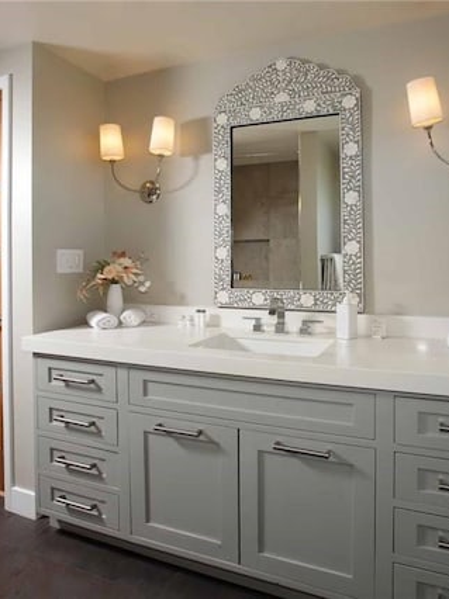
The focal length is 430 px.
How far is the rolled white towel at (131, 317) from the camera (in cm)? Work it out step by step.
Opposite edges: (119, 317), (146, 317)
Real size ≈ 14.0 cm
Size in pixels = 146 - 119 = 27 px
Distance from the camera = focal length * real size / size in pixels = 430 * 14.0 / 27 = 223.0 cm
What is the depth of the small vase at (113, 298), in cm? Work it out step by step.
Opposite edges: (116, 283), (116, 317)
Real size ≈ 17.9 cm
Size in pixels = 317 - 283 = 34 px
Distance from the camera = focal length * real size / size in pixels = 430 * 17.9 / 34 = 226.4 cm
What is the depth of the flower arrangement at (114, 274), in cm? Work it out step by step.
Opposite edges: (78, 290), (151, 281)
Real size ≈ 38.4 cm
Size in pixels = sqrt((151 - 78)^2 + (290 - 281)^2) = 74 px
Distance from the camera = focal length * real size / size in pixels = 430 * 38.4 / 74 = 223.1 cm
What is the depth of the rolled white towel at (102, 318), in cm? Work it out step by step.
Opposite edges: (86, 319), (119, 320)
Real size ≈ 16.2 cm
Size in pixels = sqrt((119 - 86)^2 + (320 - 319)^2) = 33 px
Distance from the camera = focal length * real size / size in pixels = 430 * 16.2 / 33 = 211.1 cm
